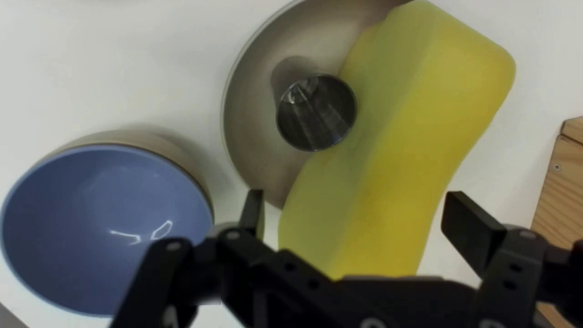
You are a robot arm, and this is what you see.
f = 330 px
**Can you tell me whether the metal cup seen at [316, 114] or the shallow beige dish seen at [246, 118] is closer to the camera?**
the metal cup

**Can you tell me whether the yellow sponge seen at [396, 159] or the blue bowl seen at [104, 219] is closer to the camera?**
the yellow sponge

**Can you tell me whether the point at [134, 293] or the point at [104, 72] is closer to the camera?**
the point at [134, 293]

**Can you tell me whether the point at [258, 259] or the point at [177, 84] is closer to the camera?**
the point at [258, 259]

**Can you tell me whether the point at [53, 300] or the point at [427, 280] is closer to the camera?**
the point at [427, 280]

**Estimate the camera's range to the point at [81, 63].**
about 282mm

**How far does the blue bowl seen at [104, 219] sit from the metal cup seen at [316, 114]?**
about 227mm

